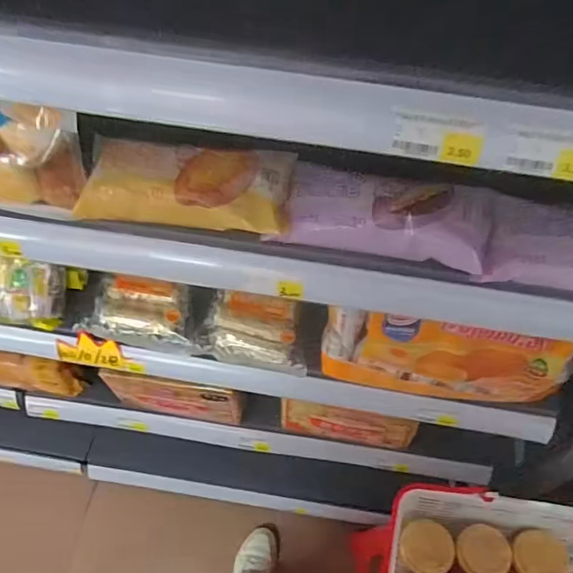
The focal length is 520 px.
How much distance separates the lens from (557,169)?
0.360 meters

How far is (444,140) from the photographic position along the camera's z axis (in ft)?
1.193

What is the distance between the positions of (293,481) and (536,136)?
1.031 metres

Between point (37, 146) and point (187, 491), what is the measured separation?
96.7 cm

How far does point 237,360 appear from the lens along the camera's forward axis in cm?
70.3

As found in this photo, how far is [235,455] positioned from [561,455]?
2.348 ft

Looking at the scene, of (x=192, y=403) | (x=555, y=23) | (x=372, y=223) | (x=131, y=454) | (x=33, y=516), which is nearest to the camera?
(x=372, y=223)

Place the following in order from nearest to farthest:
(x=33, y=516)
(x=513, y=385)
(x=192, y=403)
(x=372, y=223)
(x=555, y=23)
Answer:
(x=372, y=223) < (x=513, y=385) < (x=555, y=23) < (x=192, y=403) < (x=33, y=516)

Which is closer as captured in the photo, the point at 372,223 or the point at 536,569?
the point at 372,223

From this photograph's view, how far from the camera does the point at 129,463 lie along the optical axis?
1.225 m

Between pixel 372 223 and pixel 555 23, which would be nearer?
pixel 372 223

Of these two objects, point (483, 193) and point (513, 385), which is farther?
point (513, 385)

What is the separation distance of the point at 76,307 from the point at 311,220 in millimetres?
427

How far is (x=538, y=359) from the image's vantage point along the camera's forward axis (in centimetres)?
59.1

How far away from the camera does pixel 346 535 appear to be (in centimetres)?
120.1

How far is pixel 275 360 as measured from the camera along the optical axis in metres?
0.700

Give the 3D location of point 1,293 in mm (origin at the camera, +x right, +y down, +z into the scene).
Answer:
(-374, 12, 705)

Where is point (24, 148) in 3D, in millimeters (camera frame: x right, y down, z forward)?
(-237, -123, 498)

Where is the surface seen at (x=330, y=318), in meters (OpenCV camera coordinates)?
(0.055, 0.041, 0.643)

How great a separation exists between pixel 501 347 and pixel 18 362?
76.0cm

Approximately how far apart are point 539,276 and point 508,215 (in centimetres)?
6.4

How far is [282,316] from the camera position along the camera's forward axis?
2.346 ft

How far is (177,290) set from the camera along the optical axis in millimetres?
743
